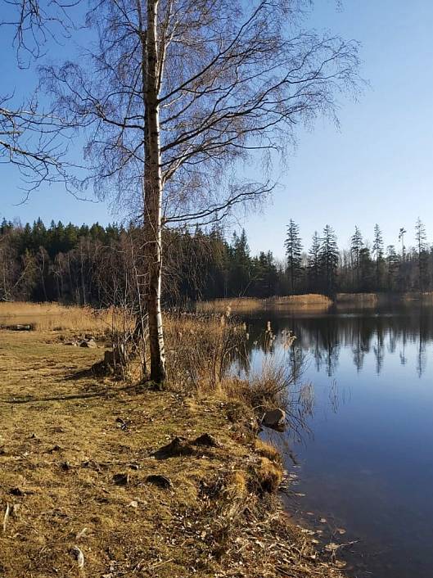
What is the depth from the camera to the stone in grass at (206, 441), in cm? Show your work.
Opposite edges: (193, 441), (219, 443)
Physical size across the line of sight ~ 30.0 cm
Apparent size = sqrt((219 - 193)**2 + (443 - 441)**2) = 26 px
Focal length ~ 450 px
Depth = focal length * physical size / apparent size = 450 * 30.0 / 26 = 519.2 cm
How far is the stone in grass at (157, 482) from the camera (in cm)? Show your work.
Opposite edges: (147, 476), (172, 487)
Physical size across the line of sight ~ 23.6 cm
Apparent size = sqrt((172 - 147)**2 + (487 - 476)**2) = 27 px
Depth = focal length * physical size / apparent size = 450 * 23.6 / 27 = 393.3 cm
